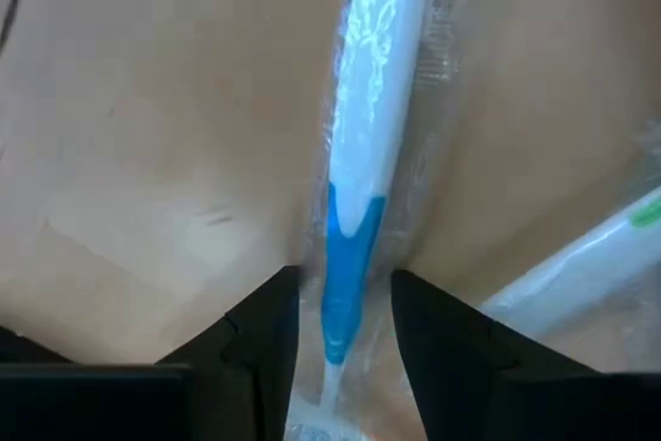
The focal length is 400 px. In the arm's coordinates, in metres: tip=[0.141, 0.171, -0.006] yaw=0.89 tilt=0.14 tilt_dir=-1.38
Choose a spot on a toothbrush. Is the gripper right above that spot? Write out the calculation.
Toothbrush: at (377, 60)
Where the gripper would land: (350, 293)
Error right in the image ≈ 0.003 m
Error up in the image ≈ 0.060 m
Image right, in the arm's axes = (cos(yaw), sin(yaw)) = (cos(0.89), sin(0.89)) = (0.629, 0.777)
Image up, in the arm's axes = (-sin(yaw), cos(yaw)) = (-0.777, 0.629)
Move = error right · image right + error up · image up = 0.003 · (0.629, 0.777) + 0.060 · (-0.777, 0.629) = (-0.045, 0.040) m
Goal = tip + move = (0.141, 0.171) + (-0.045, 0.040) = (0.096, 0.211) m
Length of the move = √((-0.045)² + 0.040²) = 0.060 m
Lined up (within 0.02 m)? 0.060 ≥ 0.02, so no
